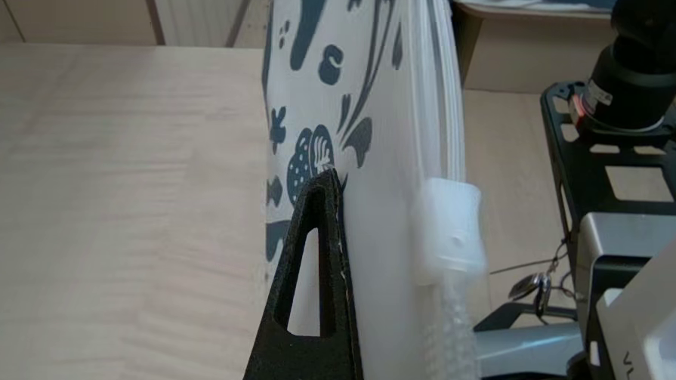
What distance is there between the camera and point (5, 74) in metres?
0.389

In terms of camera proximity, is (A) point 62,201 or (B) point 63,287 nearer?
(B) point 63,287

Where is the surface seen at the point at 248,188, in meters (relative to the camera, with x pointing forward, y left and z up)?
(0.317, 0.059, 0.001)

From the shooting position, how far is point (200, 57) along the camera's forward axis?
0.411 m

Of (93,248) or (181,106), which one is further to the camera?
(181,106)

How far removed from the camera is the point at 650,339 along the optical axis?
382mm

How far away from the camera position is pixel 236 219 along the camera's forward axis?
0.299 meters

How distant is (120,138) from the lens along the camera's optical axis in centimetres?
34.2

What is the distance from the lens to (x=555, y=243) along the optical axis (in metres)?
1.222

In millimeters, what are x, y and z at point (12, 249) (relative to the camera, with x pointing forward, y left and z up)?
(275, 195, -36)

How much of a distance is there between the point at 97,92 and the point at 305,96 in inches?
11.49

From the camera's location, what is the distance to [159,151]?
336mm

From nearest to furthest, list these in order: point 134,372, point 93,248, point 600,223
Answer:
1. point 134,372
2. point 93,248
3. point 600,223

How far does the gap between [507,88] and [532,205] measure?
0.443 metres

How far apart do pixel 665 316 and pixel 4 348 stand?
425mm

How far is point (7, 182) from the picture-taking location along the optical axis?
1.019 ft

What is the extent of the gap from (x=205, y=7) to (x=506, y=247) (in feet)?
3.557

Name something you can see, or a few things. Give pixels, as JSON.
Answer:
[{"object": "clear zip slider", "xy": [447, 235]}]
